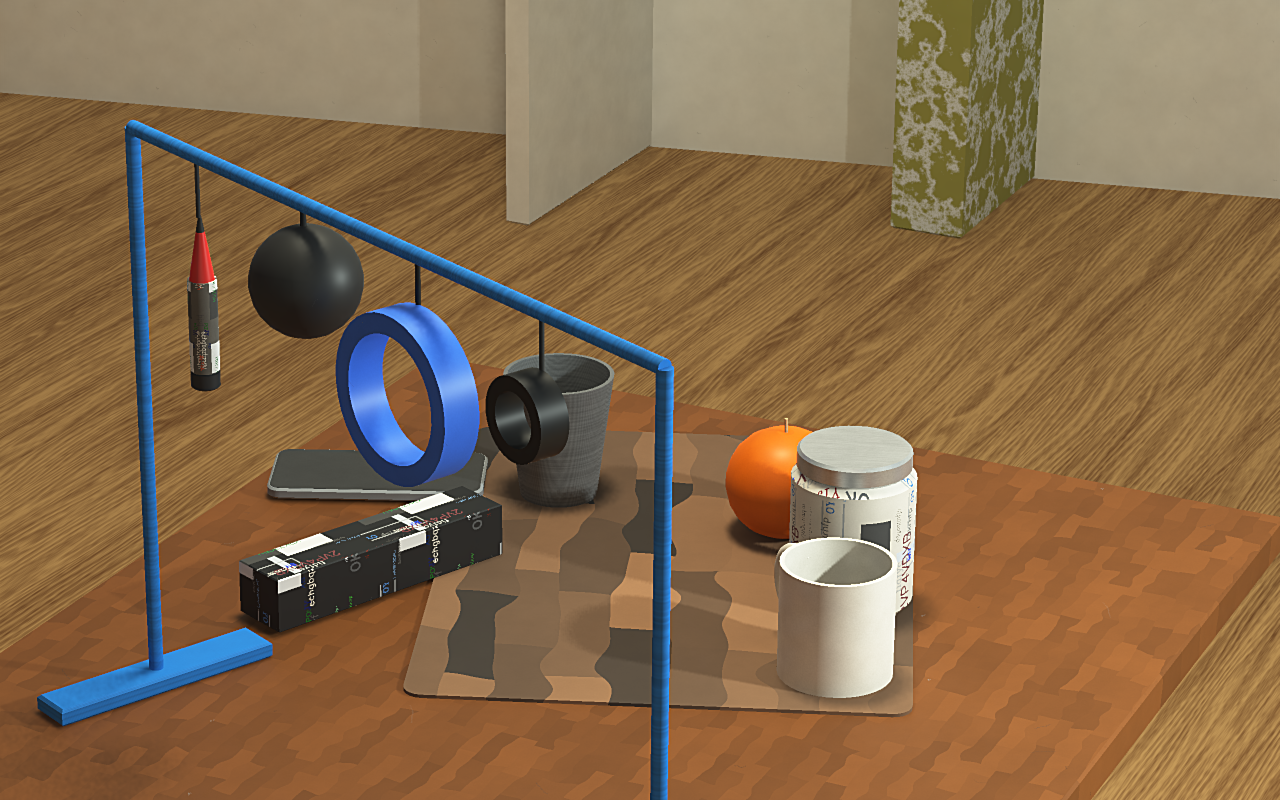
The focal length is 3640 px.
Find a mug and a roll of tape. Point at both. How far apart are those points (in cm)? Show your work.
Mug: pixel (835, 616), depth: about 232.0 cm
Roll of tape: pixel (540, 411), depth: about 192.1 cm
Offset across the image: about 22.1 cm
Depth offset = 232.0 - 192.1 = 39.9 cm
Total distance = sqrt(offset across the image^2 + depth offset^2) = sqrt(22.1^2 + 39.9^2) = 45.6 cm
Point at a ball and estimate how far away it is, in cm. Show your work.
Position in the image: (305, 281)
Edges: (265, 240), (346, 321)
Size in the image = sqrt((346 - 265)^2 + (321 - 240)^2) = 115 px
Actual size: about 6.6 cm
Distance = focal length * actual size / size in the image = 3640 * 6.6 / 115 = 208.9 cm
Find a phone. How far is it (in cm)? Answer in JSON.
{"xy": [357, 477], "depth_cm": 264.1}
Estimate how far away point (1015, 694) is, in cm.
235.5
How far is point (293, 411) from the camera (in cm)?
463.0
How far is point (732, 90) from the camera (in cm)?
556.9
